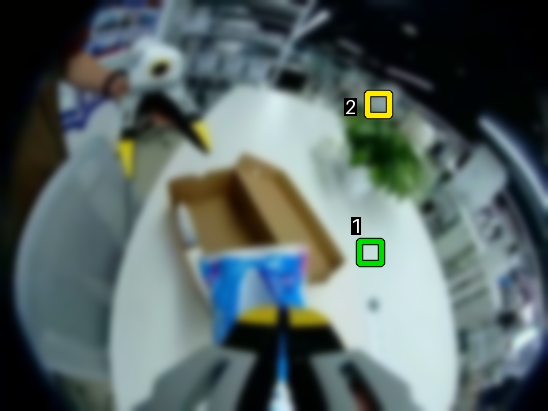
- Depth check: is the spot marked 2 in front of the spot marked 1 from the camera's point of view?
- No
